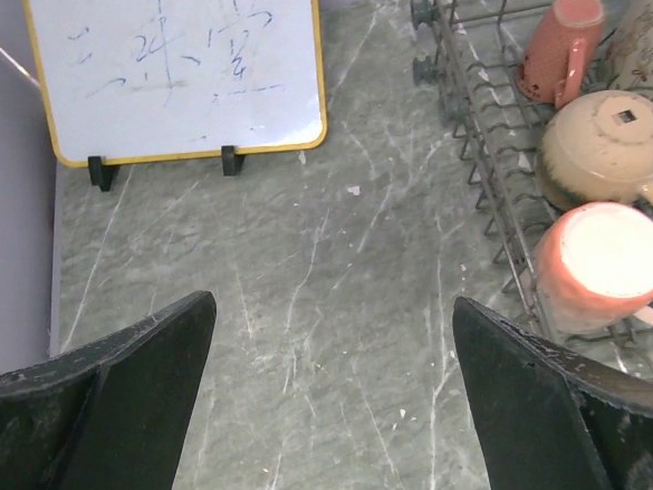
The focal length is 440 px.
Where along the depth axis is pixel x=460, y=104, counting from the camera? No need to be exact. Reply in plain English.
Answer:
Relative to the camera, pixel x=460, y=104 sits at a depth of 19 inches.
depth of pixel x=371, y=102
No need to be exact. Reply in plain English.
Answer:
Measured from the camera, pixel x=371, y=102 is 20 inches away.
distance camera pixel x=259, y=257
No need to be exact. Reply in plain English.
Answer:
Pixel x=259, y=257 appears at a camera distance of 17 inches.
